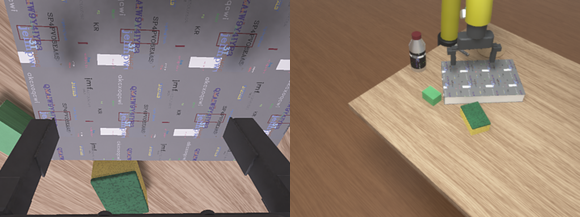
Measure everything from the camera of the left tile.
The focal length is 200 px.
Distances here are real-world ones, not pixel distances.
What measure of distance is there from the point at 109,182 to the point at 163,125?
100 mm

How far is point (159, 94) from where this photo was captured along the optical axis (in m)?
0.177

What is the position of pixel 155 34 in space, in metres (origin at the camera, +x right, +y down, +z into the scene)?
(0.007, -0.053, 0.149)

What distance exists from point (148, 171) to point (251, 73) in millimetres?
178

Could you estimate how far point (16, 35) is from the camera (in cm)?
13.8

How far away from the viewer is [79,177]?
0.911 feet

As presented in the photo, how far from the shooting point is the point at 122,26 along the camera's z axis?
0.143 m

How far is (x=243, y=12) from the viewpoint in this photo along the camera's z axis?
14.8 centimetres

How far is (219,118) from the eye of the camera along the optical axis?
199mm

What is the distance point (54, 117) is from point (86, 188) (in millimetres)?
158

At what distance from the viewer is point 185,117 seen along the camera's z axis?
0.194 meters

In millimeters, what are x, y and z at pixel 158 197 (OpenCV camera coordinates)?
(20, 139, 319)

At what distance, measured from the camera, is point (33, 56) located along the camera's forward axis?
0.483 feet

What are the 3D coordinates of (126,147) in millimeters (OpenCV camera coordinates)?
(-19, 41, 208)

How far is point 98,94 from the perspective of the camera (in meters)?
0.171
